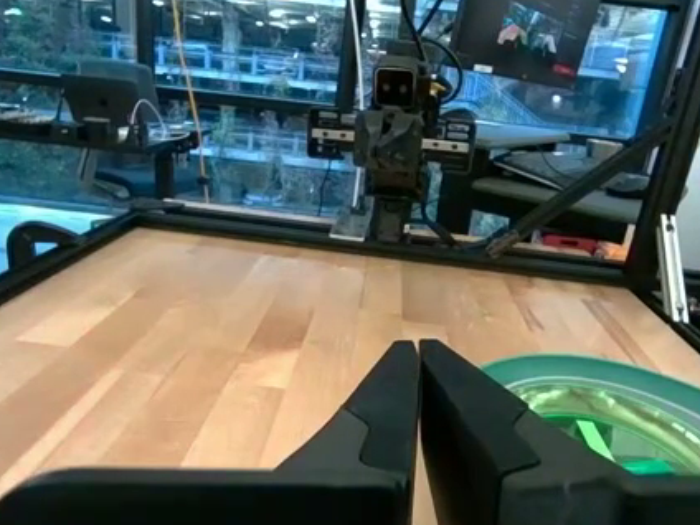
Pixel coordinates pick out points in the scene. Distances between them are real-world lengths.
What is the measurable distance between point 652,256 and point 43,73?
375.6 centimetres

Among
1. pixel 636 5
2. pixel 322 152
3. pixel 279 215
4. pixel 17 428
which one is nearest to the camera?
pixel 17 428

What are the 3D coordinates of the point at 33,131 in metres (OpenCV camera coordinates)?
(-1.126, -0.467, 1.922)

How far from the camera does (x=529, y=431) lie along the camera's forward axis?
0.220ft

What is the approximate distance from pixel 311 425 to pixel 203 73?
10.864ft

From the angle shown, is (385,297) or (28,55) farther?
(28,55)

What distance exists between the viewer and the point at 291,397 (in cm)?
42.4

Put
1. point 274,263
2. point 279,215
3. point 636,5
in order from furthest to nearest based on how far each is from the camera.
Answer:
point 636,5
point 279,215
point 274,263

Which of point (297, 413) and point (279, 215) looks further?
point (279, 215)

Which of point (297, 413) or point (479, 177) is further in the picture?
point (479, 177)

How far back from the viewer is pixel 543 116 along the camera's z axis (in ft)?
10.968

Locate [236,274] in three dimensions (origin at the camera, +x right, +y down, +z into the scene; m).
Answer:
(-0.137, 0.015, 0.655)

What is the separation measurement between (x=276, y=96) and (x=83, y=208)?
1.384 meters

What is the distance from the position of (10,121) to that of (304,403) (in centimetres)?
199.4

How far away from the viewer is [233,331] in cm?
51.6

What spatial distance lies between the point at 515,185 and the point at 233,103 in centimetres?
264.2

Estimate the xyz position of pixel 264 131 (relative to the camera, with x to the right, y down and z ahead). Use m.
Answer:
(-0.530, -0.820, 3.365)

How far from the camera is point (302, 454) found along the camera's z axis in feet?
0.201

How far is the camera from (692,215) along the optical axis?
10.437ft

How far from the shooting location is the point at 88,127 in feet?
6.437

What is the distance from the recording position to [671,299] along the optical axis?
663 millimetres

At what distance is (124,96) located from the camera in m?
2.171

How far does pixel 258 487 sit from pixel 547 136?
1466mm
